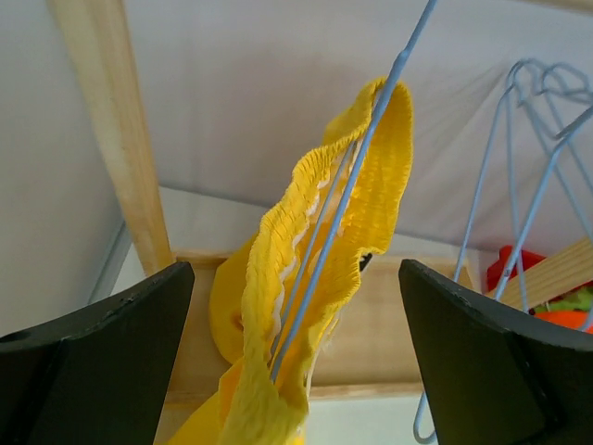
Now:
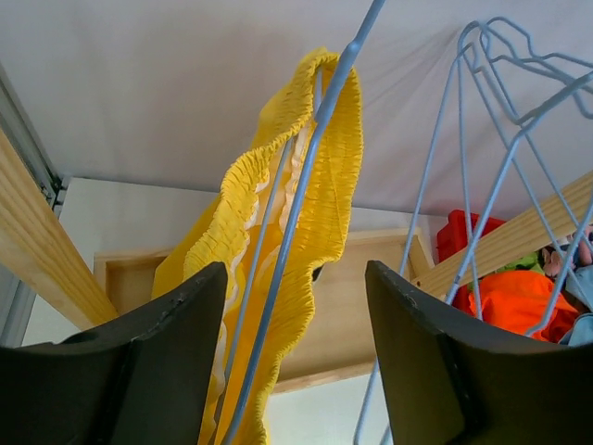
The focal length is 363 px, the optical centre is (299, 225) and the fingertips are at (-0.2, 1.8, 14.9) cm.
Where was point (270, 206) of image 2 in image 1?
[326, 205]
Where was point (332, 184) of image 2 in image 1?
[383, 189]
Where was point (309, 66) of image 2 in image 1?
[370, 86]
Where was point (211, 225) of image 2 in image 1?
[283, 198]
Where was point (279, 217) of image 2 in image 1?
[333, 217]
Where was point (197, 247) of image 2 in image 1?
[271, 213]
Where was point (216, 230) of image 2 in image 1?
[286, 203]
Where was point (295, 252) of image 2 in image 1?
[345, 245]
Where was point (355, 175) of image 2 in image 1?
[404, 182]
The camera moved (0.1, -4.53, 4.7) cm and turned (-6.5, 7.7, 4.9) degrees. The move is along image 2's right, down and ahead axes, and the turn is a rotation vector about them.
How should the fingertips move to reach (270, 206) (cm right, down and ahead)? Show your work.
In image 1: (326, 205)
Lens distortion: small
Without the rotation = (326, 205) rotated by (6.5, -7.7, -4.9) degrees = (274, 163)
Disparity in y = 163 - 206 = -43 px
Pixels from centre = 163 - 225 = -62 px
Depth = (focal length * move down - pixels from centre * move ahead) / disparity = (363 * (-4.53) - (-62) * 4.7) / (-43) = (-1644.39 - (-291.4)) / (-43) = -1352.99 / (-43) = 31.5 cm
Right of the camera = (x - centre x) * depth / focal length = (270 - 299) * 31.5 / 363 = -2.5 cm
Down from the camera = (y - centre y) * depth / focal length = (206 - 225) * 31.5 / 363 = -1.6 cm
Offset = (right, down, depth) - fingertips = (-2.5, -1.6, 31.5) - (-0.2, 1.8, 14.9) = (-2.3, -3.4, 16.6) cm
Would closing now pinch that exact spot? no
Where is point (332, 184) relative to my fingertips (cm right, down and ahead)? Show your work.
In image 1: (383, 189)
Lens distortion: small
Without the rotation = (383, 189) rotated by (6.5, -7.7, -4.9) degrees = (329, 143)
Disparity in y = 143 - 184 = -41 px
Pixels from centre = 143 - 225 = -82 px
Depth = (focal length * move down - pixels from centre * move ahead) / disparity = (363 * (-4.53) - (-82) * 4.7) / (-41) = (-1644.39 - (-385.4)) / (-41) = -1258.99 / (-41) = 30.7 cm
Right of the camera = (x - centre x) * depth / focal length = (332 - 299) * 30.7 / 363 = 2.8 cm
Down from the camera = (y - centre y) * depth / focal length = (184 - 225) * 30.7 / 363 = -3.5 cm
Offset = (right, down, depth) - fingertips = (2.8, -3.5, 30.7) - (-0.2, 1.8, 14.9) = (3.0, -5.3, 15.8) cm
Would closing now pinch that exact spot? no
